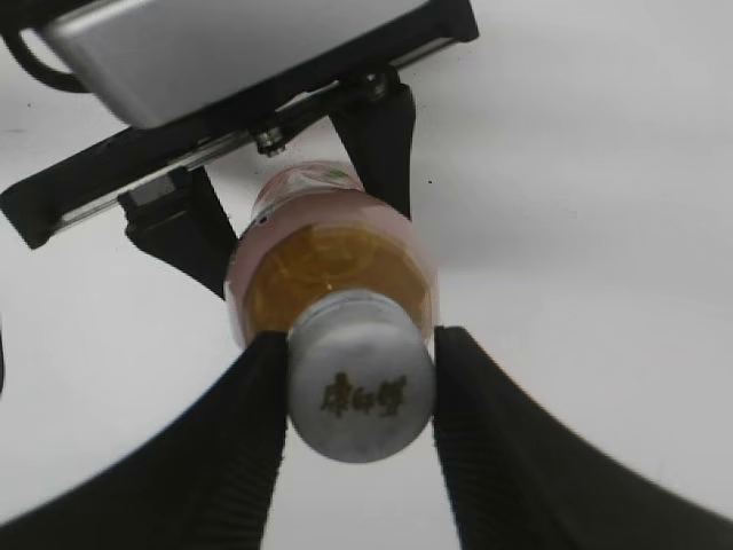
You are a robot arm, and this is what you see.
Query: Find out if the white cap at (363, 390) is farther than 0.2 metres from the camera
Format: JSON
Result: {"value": false}
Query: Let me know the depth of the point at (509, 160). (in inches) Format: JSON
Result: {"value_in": 12.9}
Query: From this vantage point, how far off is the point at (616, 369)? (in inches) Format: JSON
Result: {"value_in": 14.3}
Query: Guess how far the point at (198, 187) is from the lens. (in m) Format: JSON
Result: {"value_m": 0.179}
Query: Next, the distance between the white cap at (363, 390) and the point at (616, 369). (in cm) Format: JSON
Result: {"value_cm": 31.2}
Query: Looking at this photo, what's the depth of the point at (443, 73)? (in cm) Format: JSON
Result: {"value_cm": 31.2}
